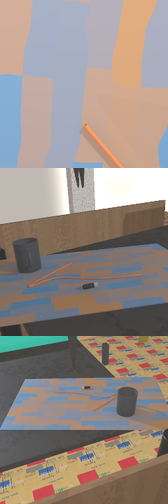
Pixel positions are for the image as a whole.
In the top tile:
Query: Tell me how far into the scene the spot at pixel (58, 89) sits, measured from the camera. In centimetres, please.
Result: ~36.6 centimetres
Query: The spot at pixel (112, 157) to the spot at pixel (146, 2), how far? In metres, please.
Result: ~0.154 metres
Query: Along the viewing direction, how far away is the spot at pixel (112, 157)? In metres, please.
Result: ~0.386 metres
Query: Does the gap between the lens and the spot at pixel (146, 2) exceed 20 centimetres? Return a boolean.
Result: True
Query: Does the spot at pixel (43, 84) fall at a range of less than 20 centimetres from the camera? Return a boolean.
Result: False
